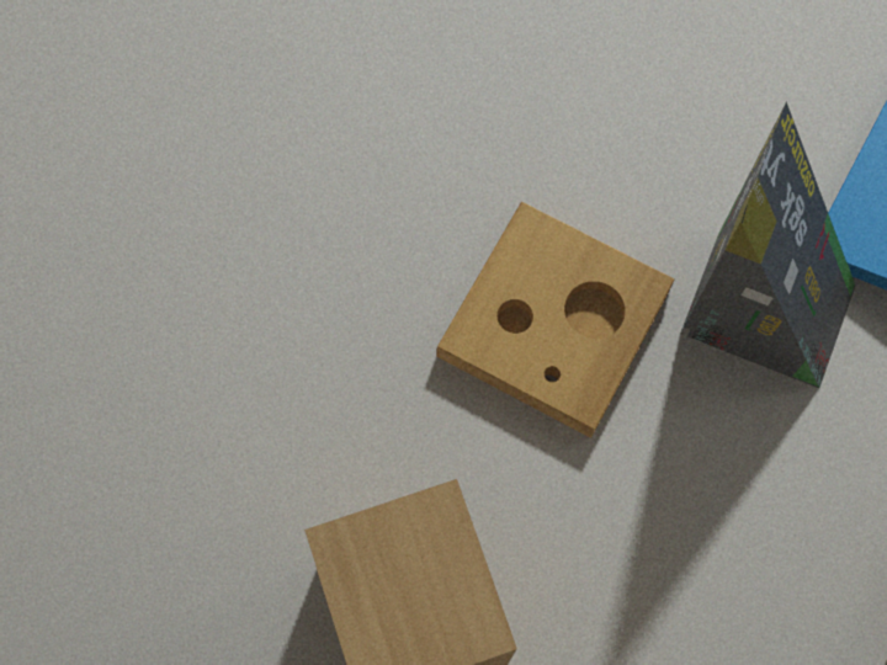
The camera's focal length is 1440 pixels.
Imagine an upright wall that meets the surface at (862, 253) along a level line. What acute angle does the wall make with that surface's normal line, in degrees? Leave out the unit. 12
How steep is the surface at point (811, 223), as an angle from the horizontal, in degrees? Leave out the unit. 63
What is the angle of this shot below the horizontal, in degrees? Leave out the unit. 72
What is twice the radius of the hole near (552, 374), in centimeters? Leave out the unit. 0.6
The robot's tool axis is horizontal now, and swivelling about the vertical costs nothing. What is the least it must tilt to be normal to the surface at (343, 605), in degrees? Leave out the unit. 90
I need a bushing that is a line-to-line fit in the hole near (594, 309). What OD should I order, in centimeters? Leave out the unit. 2.1
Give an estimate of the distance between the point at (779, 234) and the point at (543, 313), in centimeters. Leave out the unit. 9.3
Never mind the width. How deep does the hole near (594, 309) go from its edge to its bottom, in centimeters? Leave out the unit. 0.8
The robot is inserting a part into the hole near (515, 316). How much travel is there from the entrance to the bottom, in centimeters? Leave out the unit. 0.9
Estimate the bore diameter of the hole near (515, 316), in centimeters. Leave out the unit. 1.3
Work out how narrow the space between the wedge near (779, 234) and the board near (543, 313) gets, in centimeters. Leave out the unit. 0.9
